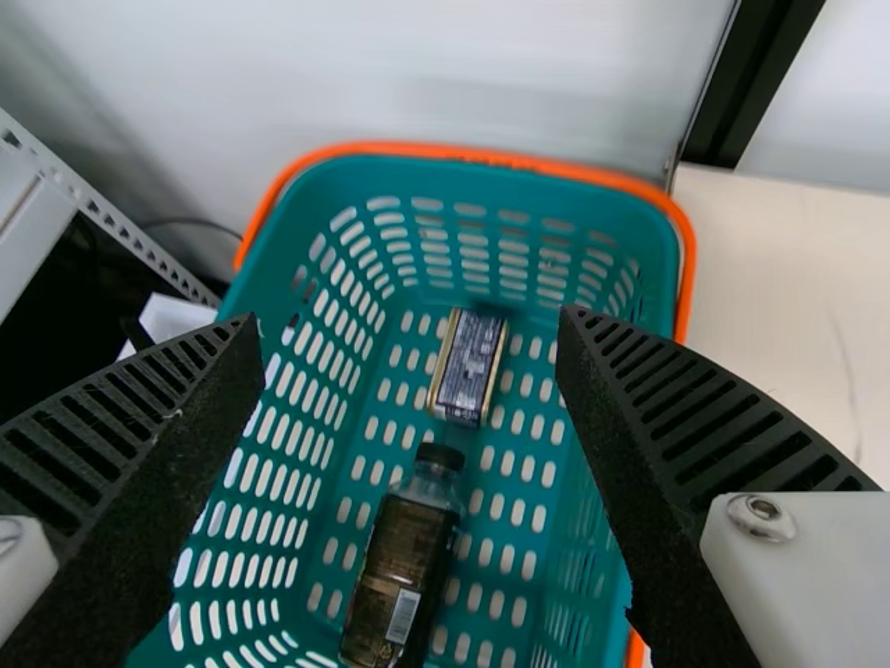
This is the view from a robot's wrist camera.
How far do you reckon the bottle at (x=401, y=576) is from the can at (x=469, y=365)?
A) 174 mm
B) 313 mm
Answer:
A
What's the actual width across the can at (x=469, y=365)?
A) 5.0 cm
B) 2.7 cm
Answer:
A
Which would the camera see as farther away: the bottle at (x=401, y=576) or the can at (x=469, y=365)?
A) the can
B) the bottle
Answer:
A
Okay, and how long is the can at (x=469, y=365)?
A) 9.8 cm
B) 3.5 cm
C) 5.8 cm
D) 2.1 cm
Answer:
A
